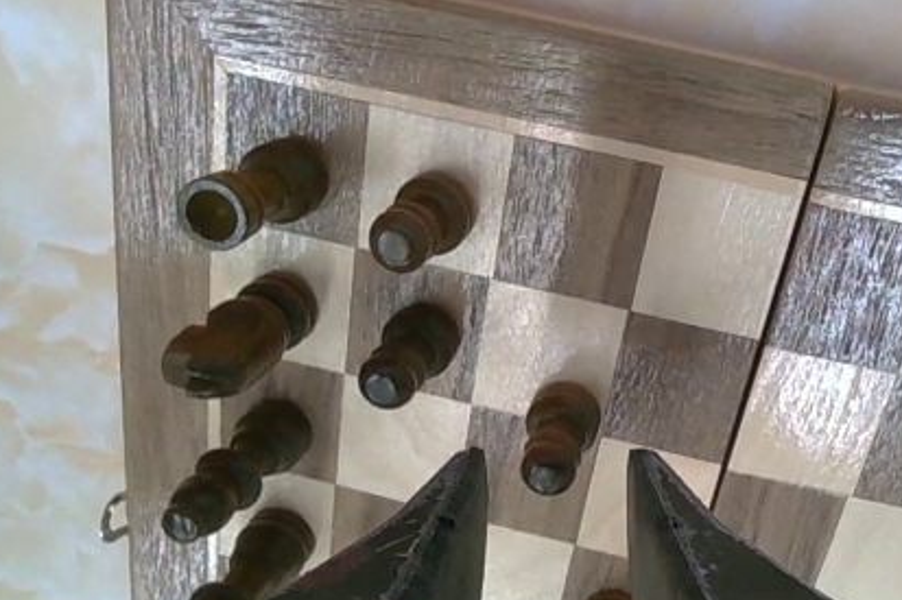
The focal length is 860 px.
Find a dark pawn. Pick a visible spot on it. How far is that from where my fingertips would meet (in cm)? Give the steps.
Where the fingertips would meet: at (557, 468), depth ≈ 14.9 cm
Dark pawn: at (269, 441), depth ≈ 19.0 cm
Ahead = object depth - fingertip depth = 19.0 - 14.9 = 4.1 cm
Right of the fingertips ≈ -6.5 cm
Down from the fingertips ≈ 0.0 cm
Straight-line distance = sqrt(ahead^2 + right^2 + down^2) = sqrt(4.1^2 + (-6.5)^2 + 0.0^2) = 7.7 cm
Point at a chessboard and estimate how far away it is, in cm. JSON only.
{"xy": [857, 354], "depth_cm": 17.6}
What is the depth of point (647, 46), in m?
0.160
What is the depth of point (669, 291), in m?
0.176
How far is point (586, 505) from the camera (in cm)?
19.9
